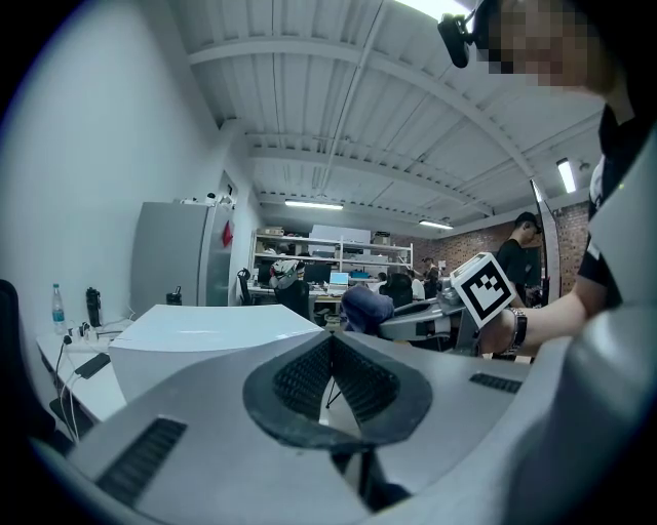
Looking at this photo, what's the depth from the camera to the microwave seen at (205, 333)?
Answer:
Maybe 0.8 ft.
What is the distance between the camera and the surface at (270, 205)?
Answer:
Roughly 12.3 ft from the viewpoint.
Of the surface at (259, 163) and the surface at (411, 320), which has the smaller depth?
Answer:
Should be the surface at (411, 320).
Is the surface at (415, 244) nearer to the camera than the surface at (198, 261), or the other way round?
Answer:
It looks like the surface at (198, 261) is nearer.
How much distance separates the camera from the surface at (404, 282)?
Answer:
Its depth is about 5.3 ft.
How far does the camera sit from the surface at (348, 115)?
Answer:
4.6 ft or so.
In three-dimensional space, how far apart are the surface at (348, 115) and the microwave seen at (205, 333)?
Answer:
Roughly 7.2 ft.
